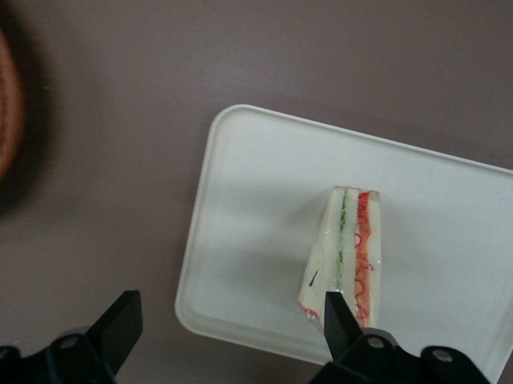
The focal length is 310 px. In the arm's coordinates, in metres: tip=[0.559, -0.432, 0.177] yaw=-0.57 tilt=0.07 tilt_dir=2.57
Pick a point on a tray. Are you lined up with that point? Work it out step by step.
Tray: at (256, 232)
Where the gripper would land: (257, 216)
Gap right in the picture ≈ -0.002 m
Gap up in the picture ≈ -0.018 m
Picture right, in the arm's axes = (cos(yaw), sin(yaw)) = (cos(-0.57), sin(-0.57)) = (0.842, -0.540)
Picture up, in the arm's axes = (-sin(yaw), cos(yaw)) = (0.540, 0.842)
Move = gap right × picture right + gap up × picture up = -0.002 × (0.842, -0.540) + (-0.018) × (0.540, 0.842) = (-0.011, -0.014) m
New position = tip + move = (0.559, -0.432) + (-0.011, -0.014) = (0.548, -0.446) m
Distance to move = √((-0.011)² + (-0.014)²) = 0.018 m
Lined up (within 0.02 m)? 0.018 < 0.02, so yes
